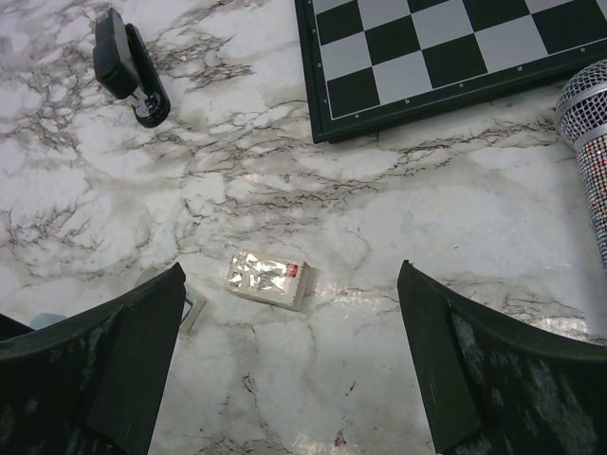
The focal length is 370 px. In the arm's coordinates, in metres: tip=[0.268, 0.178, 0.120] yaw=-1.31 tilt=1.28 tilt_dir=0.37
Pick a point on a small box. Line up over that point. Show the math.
Small box: pixel (268, 279)
Going straight down, the gripper lands at: (352, 317)
Error right in the picture ≈ -0.052 m
Error up in the picture ≈ 0.025 m
Picture right, in the arm's axes = (cos(yaw), sin(yaw)) = (cos(-1.31), sin(-1.31)) = (0.258, -0.966)
Picture up, in the arm's axes = (-sin(yaw), cos(yaw)) = (0.966, 0.258)
Move = error right · picture right + error up · picture up = -0.052 · (0.258, -0.966) + 0.025 · (0.966, 0.258) = (0.011, 0.057) m
Target = tip + move = (0.268, 0.178) + (0.011, 0.057) = (0.279, 0.235) m
Length of the move = √(0.011² + 0.057²) = 0.058 m
Lined up already (within 0.02 m)? 0.058 ≥ 0.02, so no
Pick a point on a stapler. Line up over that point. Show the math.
Stapler: pixel (125, 70)
Going straight down, the gripper lands at: (352, 317)
Error right in the picture ≈ -0.170 m
Error up in the picture ≈ 0.208 m
Picture right, in the arm's axes = (cos(yaw), sin(yaw)) = (cos(-1.31), sin(-1.31)) = (0.258, -0.966)
Picture up, in the arm's axes = (-sin(yaw), cos(yaw)) = (0.966, 0.258)
Move = error right · picture right + error up · picture up = -0.170 · (0.258, -0.966) + 0.208 · (0.966, 0.258) = (0.157, 0.218) m
Target = tip + move = (0.268, 0.178) + (0.157, 0.218) = (0.425, 0.396) m
Length of the move = √(0.157² + 0.218²) = 0.269 m
Lined up already (within 0.02 m)? 0.269 ≥ 0.02, so no
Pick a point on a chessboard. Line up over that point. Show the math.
Chessboard: pixel (389, 62)
Going straight down, the gripper lands at: (352, 317)
Error right in the picture ≈ 0.044 m
Error up in the picture ≈ 0.175 m
Picture right, in the arm's axes = (cos(yaw), sin(yaw)) = (cos(-1.31), sin(-1.31)) = (0.258, -0.966)
Picture up, in the arm's axes = (-sin(yaw), cos(yaw)) = (0.966, 0.258)
Move = error right · picture right + error up · picture up = 0.044 · (0.258, -0.966) + 0.175 · (0.966, 0.258) = (0.180, 0.003) m
Target = tip + move = (0.268, 0.178) + (0.180, 0.003) = (0.448, 0.181) m
Length of the move = √(0.180² + 0.003²) = 0.180 m
Lined up already (within 0.02 m)? 0.180 ≥ 0.02, so no
